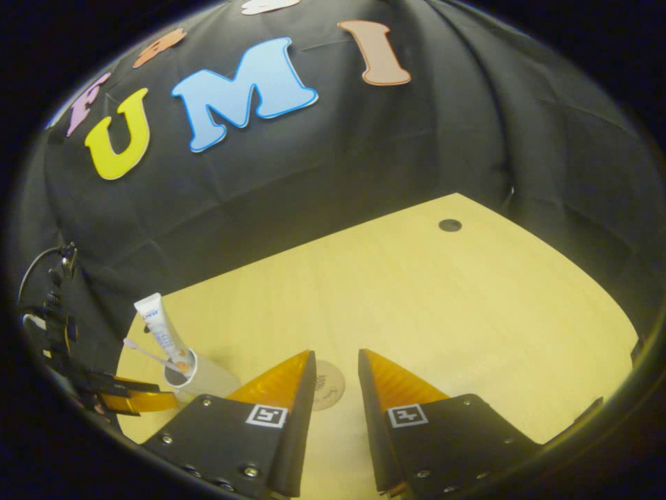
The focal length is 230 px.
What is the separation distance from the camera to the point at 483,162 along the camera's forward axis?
527mm

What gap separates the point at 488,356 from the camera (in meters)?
0.191

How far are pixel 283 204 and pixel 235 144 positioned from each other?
21.3 cm

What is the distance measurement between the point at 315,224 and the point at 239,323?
340 mm

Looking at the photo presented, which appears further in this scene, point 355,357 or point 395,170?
point 395,170

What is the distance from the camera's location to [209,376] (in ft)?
0.636

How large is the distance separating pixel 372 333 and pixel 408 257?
0.191 m

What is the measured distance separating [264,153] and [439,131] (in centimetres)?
47.4

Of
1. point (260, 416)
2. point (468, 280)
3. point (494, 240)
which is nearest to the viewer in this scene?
point (260, 416)

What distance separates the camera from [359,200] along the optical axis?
0.572 m

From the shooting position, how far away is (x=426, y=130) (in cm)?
48.4

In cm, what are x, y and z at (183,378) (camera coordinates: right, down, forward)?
(-20.0, 18.9, 19.2)

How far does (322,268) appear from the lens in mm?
459

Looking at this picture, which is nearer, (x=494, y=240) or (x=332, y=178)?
(x=494, y=240)

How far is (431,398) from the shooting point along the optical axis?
0.072 m

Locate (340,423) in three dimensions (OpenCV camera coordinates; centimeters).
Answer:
(0.6, 22.5, 17.9)

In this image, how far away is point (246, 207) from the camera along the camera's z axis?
0.523 m

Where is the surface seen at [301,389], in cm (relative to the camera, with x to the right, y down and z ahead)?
(-1.7, 8.0, 9.1)

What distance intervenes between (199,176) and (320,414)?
1.934 feet

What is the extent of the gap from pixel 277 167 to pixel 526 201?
0.711 metres

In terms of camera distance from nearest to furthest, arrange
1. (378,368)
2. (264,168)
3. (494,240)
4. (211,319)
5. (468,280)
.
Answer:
1. (378,368)
2. (468,280)
3. (494,240)
4. (211,319)
5. (264,168)

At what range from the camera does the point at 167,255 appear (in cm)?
53.5

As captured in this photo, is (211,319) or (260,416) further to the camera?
(211,319)
